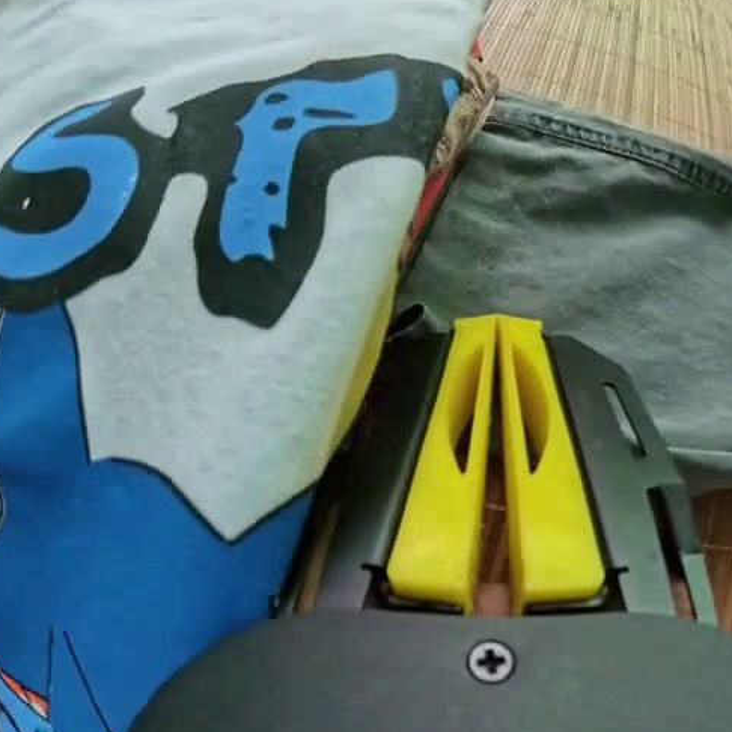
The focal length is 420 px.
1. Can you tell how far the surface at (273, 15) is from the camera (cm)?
12.6
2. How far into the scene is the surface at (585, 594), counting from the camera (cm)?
5.7
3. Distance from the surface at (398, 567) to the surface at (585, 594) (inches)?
1.2
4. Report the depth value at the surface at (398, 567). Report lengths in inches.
2.6
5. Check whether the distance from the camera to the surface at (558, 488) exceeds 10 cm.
no
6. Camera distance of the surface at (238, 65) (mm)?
113
